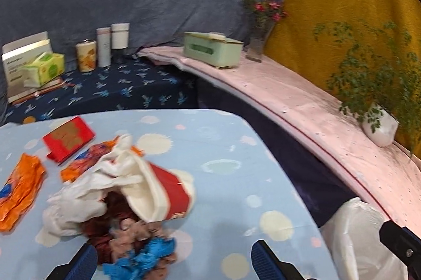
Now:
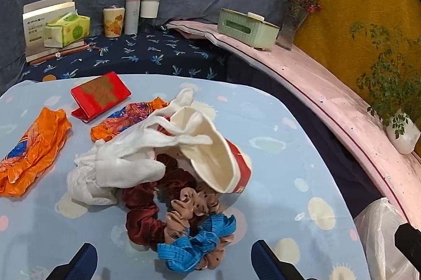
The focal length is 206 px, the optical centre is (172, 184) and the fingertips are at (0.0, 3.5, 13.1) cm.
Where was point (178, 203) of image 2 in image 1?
[119, 232]
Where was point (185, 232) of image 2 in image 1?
[127, 254]
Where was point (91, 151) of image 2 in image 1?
[60, 192]
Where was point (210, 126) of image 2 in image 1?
[139, 168]
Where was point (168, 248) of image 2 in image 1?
[110, 267]
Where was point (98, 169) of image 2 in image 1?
[63, 207]
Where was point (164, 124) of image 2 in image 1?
[105, 169]
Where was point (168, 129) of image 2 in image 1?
[108, 173]
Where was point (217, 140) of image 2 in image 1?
[144, 178]
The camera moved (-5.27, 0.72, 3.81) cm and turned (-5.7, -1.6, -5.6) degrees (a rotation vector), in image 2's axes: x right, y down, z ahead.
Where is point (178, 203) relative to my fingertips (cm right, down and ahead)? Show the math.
Same point in image 1: (119, 232)
Lens distortion: small
With the camera's turn undone = (119, 232) rotated by (5.7, 1.6, 5.6) degrees = (123, 206)
Disparity in x = 123 − 178 = -55 px
Pixels from centre = 123 − 172 = -49 px
Depth = (focal length × move right − pixels from centre × move ahead) ÷ disparity = (206 × (-5.27) − (-49) × 3.81) ÷ (-55) = (-1085.62 − (-186.69)) ÷ (-55) = -898.93 ÷ (-55) = 16.3 cm
Right of the camera = (x − centre x) × depth ÷ focal length = (178 − 172) × 16.3 ÷ 206 = 0.5 cm
Down from the camera = (y − centre y) × depth ÷ focal length = (203 − 184) × 16.3 ÷ 206 = 1.5 cm
From the fingertips = (right, down, depth) − fingertips = (0.5, 1.5, 16.3) − (0.0, 3.5, 13.1) = (0.5, -2.0, 3.2) cm
Between the fingers? no
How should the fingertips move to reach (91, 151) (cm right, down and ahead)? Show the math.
Same point in image 1: (60, 192)
Lens distortion: too large to triangulate
Depth ≈ 22.2 cm
Right of the camera ≈ -9.3 cm
Down from the camera ≈ -3.8 cm
From the fingertips = (right, down, depth) − fingertips = (-9.3, -3.8, 22.2) − (0.0, 3.5, 13.1) = (-9.3, -7.3, 9.1) cm
Between the fingers? no
